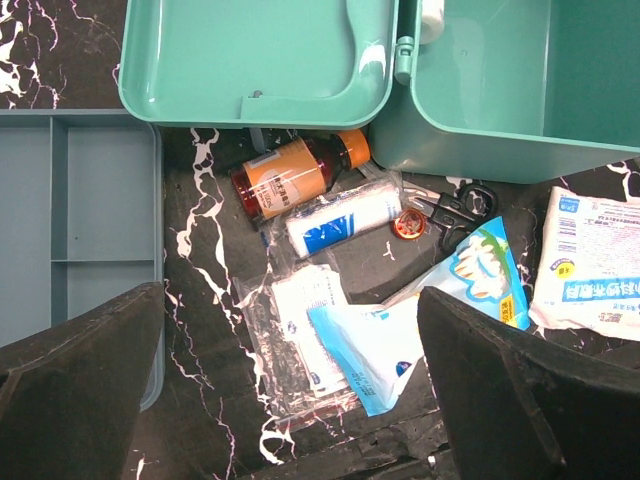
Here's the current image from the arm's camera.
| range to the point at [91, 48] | 33 cm |
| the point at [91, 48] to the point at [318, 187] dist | 21 cm |
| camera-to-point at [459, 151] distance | 27 cm |
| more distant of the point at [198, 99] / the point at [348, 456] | the point at [348, 456] |
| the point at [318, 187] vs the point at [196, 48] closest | the point at [196, 48] |
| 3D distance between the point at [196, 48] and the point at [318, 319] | 20 cm |
